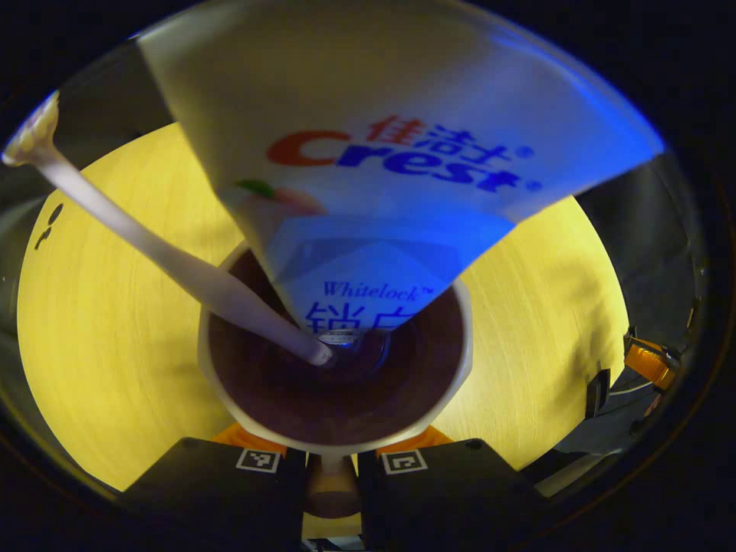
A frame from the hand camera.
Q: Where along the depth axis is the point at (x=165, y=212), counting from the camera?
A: Its depth is about 19.1 centimeters.
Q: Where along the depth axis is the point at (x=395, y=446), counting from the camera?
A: Its depth is about 7.0 centimeters.
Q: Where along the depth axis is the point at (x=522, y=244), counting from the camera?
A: Its depth is about 25.6 centimeters.
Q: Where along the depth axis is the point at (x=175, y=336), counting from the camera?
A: Its depth is about 15.6 centimeters.
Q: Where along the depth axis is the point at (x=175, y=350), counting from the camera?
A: Its depth is about 15.1 centimeters.
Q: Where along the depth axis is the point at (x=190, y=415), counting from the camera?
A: Its depth is about 13.3 centimeters.
